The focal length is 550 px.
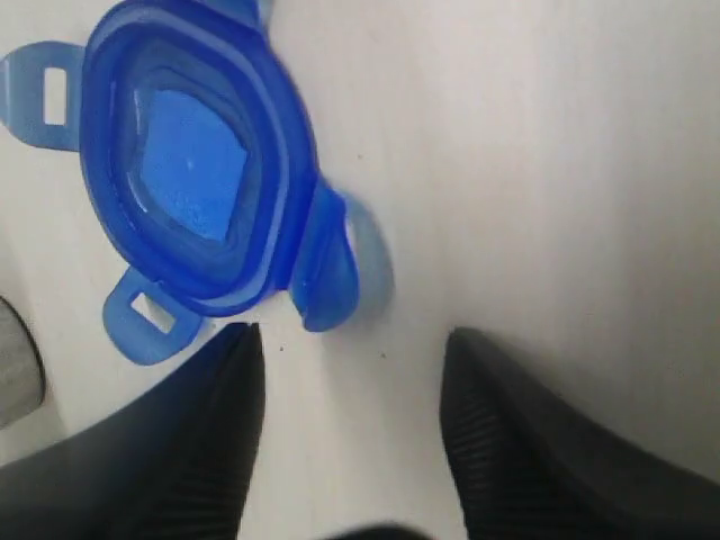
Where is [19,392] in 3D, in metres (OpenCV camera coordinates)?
(-0.150, 0.065, 0.249)

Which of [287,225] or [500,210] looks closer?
[500,210]

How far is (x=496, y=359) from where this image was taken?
3.97 inches

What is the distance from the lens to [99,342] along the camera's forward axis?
220mm

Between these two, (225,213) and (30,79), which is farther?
(30,79)

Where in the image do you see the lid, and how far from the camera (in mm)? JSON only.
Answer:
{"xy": [192, 168], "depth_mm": 151}

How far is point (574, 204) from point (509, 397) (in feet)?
0.12

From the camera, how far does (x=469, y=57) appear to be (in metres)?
0.10

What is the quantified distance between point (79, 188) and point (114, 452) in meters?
0.15

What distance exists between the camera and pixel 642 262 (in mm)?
96

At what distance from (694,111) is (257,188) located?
3.65 inches

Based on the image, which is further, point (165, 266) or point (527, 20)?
point (165, 266)

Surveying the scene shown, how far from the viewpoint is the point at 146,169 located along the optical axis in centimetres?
16.2

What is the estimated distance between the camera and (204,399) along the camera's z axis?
0.08 meters

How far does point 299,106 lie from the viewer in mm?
127

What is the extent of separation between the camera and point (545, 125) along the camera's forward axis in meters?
0.10

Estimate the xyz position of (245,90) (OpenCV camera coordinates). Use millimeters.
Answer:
(-26, -36, 130)

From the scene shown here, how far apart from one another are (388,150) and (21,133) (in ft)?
0.48
